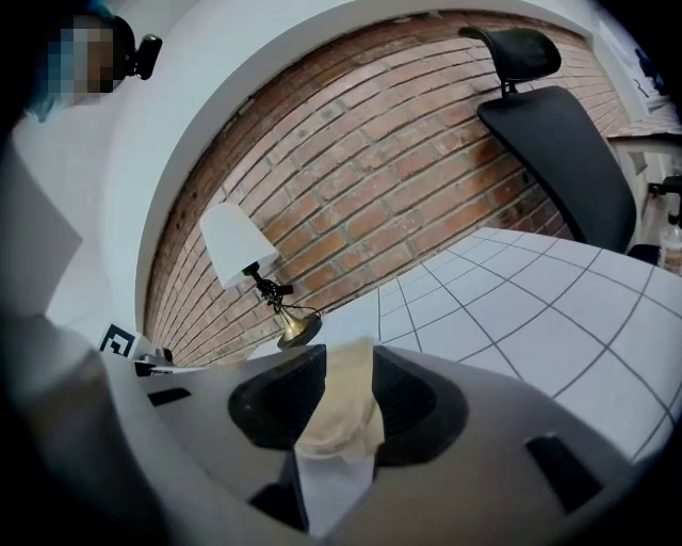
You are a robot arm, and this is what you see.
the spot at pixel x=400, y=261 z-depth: 39.8 centimeters
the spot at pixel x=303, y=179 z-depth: 38.2 centimeters
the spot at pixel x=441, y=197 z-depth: 33.6 centimeters
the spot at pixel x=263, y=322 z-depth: 54.2 centimeters
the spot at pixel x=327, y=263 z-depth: 43.5 centimeters
